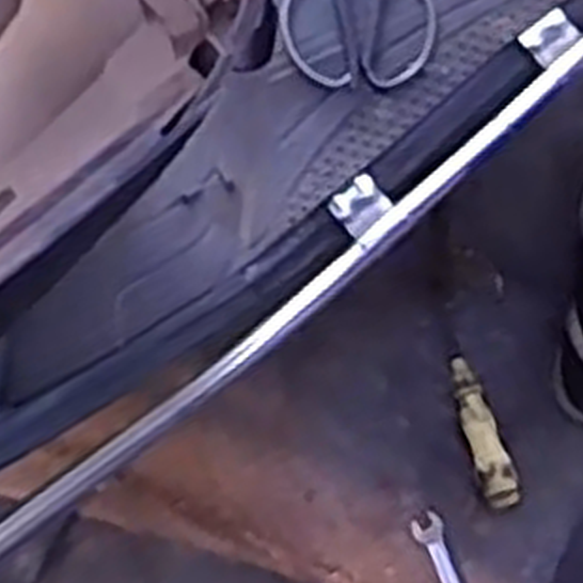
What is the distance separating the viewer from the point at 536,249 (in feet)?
3.78

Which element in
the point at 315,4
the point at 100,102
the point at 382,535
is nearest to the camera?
the point at 100,102

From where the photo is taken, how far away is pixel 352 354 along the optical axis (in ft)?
3.68

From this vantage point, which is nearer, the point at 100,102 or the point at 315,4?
the point at 100,102

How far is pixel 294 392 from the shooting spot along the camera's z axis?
3.666 ft

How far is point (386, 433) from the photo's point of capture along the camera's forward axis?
43.37 inches

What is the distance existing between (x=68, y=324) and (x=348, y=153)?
24.0 centimetres

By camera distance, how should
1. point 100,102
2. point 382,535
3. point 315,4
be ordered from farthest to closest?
point 382,535 > point 315,4 > point 100,102

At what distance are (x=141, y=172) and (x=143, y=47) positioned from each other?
0.04 metres

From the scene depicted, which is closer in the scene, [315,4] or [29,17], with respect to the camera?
[29,17]

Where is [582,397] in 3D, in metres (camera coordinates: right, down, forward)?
(0.243, 0.089, 1.063)

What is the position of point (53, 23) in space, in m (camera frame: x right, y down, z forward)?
(-0.074, -0.084, 0.402)

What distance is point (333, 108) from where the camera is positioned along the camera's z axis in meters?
0.89

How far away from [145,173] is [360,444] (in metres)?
0.73

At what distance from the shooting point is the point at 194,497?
1090mm

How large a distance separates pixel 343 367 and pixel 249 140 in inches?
11.70

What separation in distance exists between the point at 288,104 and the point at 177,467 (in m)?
0.36

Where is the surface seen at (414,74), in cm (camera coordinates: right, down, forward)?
(8.6, -15.2, 88.9)

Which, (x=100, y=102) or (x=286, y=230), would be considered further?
(x=286, y=230)

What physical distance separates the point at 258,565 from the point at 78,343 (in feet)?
1.21

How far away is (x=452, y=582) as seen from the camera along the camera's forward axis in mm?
1057

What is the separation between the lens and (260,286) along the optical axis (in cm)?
88.9

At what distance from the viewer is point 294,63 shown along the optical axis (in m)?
0.89
